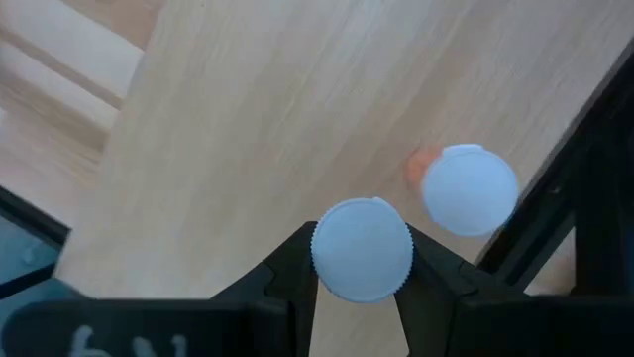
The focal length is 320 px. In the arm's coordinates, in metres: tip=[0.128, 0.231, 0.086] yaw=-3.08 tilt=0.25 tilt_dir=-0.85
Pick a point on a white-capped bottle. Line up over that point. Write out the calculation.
White-capped bottle: at (362, 247)
Going straight down, the gripper lands at: (352, 235)
Error right in the picture ~ 0.003 m
Error up in the picture ~ 0.007 m (measured in the arm's xy plane; from this camera angle, the point appears below the landing spot)
Picture right, in the arm's axes = (cos(yaw), sin(yaw)) = (cos(-3.08), sin(-3.08)) = (-0.998, -0.062)
Picture up, in the arm's axes = (-sin(yaw), cos(yaw)) = (0.062, -0.998)
Move = error right * picture right + error up * picture up = 0.003 * (-0.998, -0.062) + 0.007 * (0.062, -0.998) = (-0.003, -0.007) m
Goal = tip + move = (0.128, 0.231) + (-0.003, -0.007) = (0.125, 0.224) m
Length of the move = sqrt((-0.003)**2 + (-0.007)**2) = 0.008 m
Lined up already (within 0.02 m)? 0.008 < 0.02, so yes
